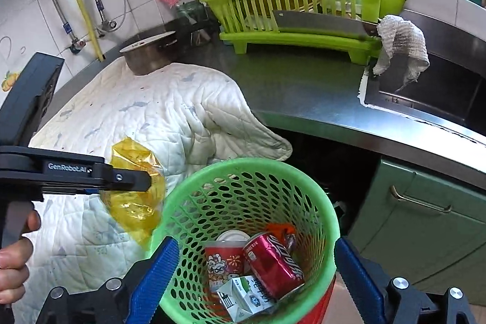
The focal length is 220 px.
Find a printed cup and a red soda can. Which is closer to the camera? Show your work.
Printed cup: pixel (225, 257), depth ≈ 35.8 cm
Red soda can: pixel (274, 266), depth ≈ 32.5 cm
Compare the depths: 32.5 < 35.8
Closer to the camera: red soda can
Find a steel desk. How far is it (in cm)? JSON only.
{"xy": [310, 93], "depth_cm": 34.3}
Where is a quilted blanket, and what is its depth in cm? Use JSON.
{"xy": [154, 114], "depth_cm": 37.1}
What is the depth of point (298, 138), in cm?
37.3
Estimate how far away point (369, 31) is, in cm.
29.4
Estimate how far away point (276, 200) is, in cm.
39.1
